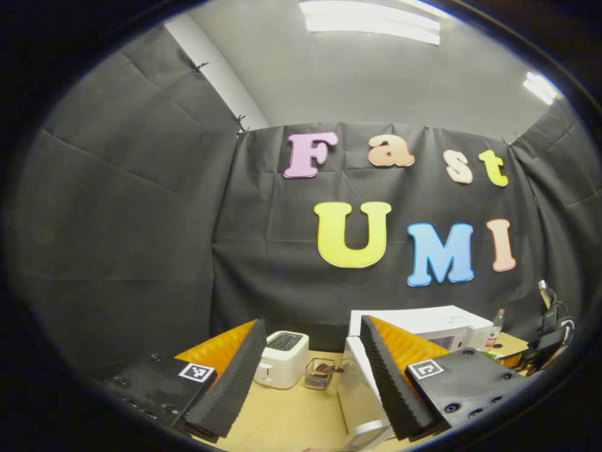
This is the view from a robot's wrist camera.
Estimate depth: pixel (231, 297).
86.7 cm.

For this image, determine the depth of pixel (456, 314).
46.7 cm.

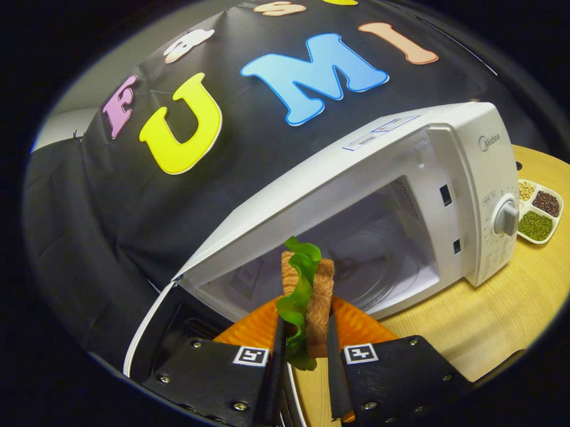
Estimate depth: pixel (162, 206).
53.3 cm.

For this image, determine the depth of pixel (209, 206).
51.0 cm.

